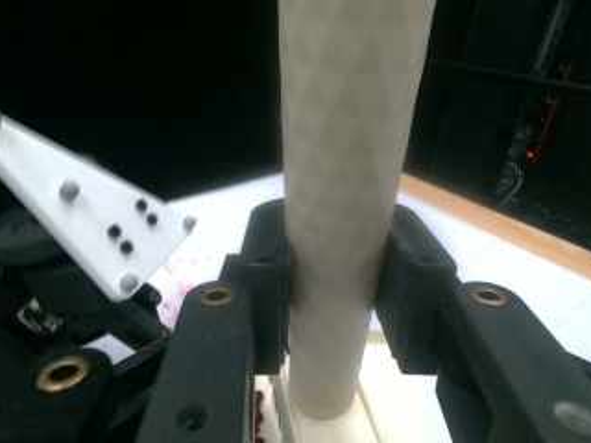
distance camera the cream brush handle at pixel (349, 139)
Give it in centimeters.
6.8 centimeters.

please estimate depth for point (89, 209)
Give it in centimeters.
The depth is 13.4 centimeters.

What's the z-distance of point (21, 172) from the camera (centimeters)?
It's 11.7 centimeters away.

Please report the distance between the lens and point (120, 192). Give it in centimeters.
Approximately 14.9 centimeters.

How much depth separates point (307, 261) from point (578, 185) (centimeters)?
Point (578, 185) is farther by 157.5 centimeters.

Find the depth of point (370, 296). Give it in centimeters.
I'd say 9.4 centimeters.

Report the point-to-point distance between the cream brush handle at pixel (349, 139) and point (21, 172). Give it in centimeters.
Somewhere around 10.2 centimeters.

